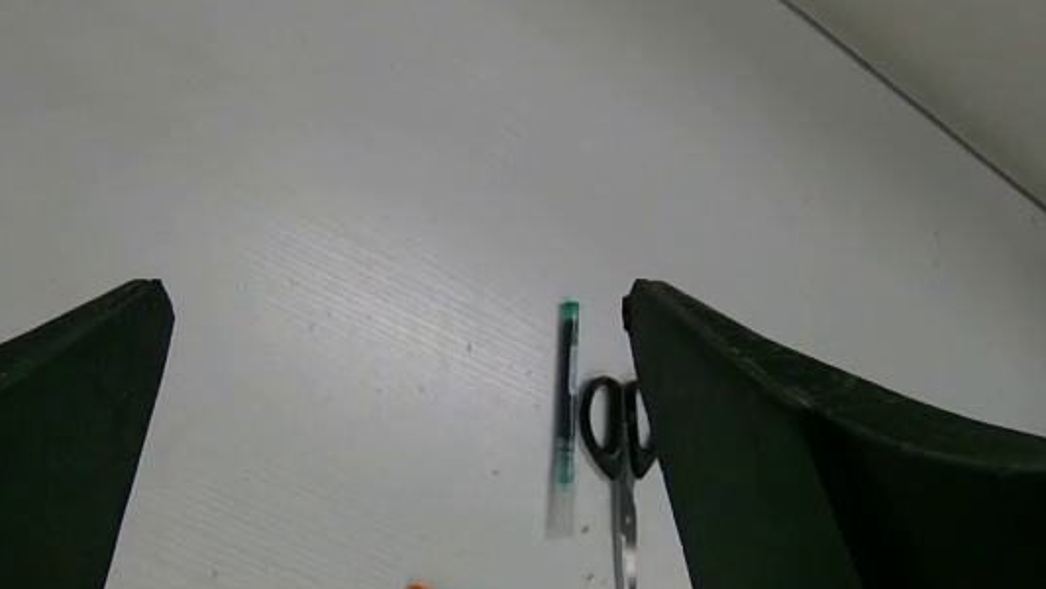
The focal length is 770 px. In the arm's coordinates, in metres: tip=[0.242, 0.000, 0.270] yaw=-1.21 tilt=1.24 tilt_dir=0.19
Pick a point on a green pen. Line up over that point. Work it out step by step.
Green pen: at (560, 525)
Where the gripper would land: (180, 392)
Gap right in the image: about 0.224 m
Gap up in the image: about -0.070 m
Image right, in the arm's axes = (cos(yaw), sin(yaw)) = (cos(-1.21), sin(-1.21)) = (0.353, -0.936)
Image up, in the arm's axes = (-sin(yaw), cos(yaw)) = (0.936, 0.353)
Move = gap right * image right + gap up * image up = 0.224 * (0.353, -0.936) + (-0.070) * (0.936, 0.353) = (0.014, -0.234) m
Target = tip + move = (0.242, 0.000) + (0.014, -0.234) = (0.256, -0.234) m
Distance to move = sqrt(0.014^2 + (-0.234)^2) = 0.234 m
Already lined up (within 0.02 m)? 0.234 >= 0.02, so no
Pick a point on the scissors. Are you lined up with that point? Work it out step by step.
Scissors: at (621, 454)
Where the gripper would land: (180, 392)
Gap right in the image: about 0.268 m
Gap up in the image: about -0.031 m
Image right, in the arm's axes = (cos(yaw), sin(yaw)) = (cos(-1.21), sin(-1.21)) = (0.353, -0.936)
Image up, in the arm's axes = (-sin(yaw), cos(yaw)) = (0.936, 0.353)
Move = gap right * image right + gap up * image up = 0.268 * (0.353, -0.936) + (-0.031) * (0.936, 0.353) = (0.066, -0.262) m
Target = tip + move = (0.242, 0.000) + (0.066, -0.262) = (0.308, -0.262) m
Distance to move = sqrt(0.066^2 + (-0.262)^2) = 0.270 m
Lined up (within 0.02 m)? 0.270 >= 0.02, so no
